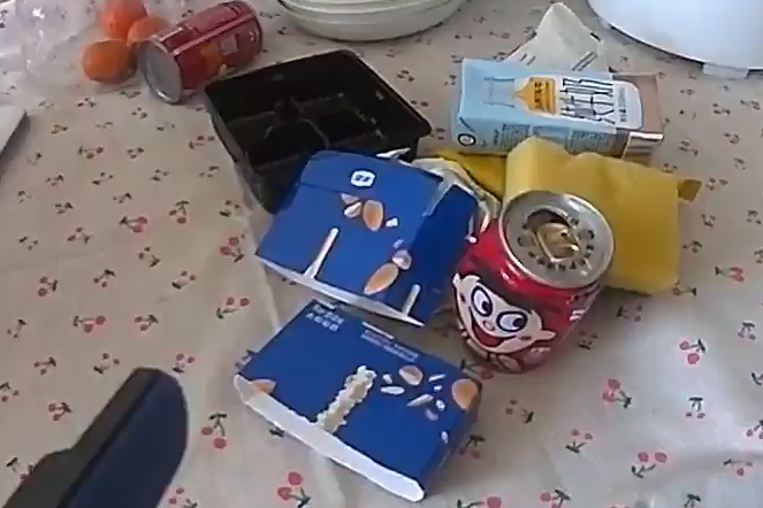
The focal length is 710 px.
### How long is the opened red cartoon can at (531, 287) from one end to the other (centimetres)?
around 8.4 cm

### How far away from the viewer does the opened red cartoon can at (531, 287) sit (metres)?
around 0.269 m

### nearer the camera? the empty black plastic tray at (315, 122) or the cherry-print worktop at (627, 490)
the cherry-print worktop

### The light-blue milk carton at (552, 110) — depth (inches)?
around 15.8 in

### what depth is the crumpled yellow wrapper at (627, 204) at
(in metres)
around 0.346 m

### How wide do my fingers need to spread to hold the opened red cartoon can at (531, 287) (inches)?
around 2.1 in

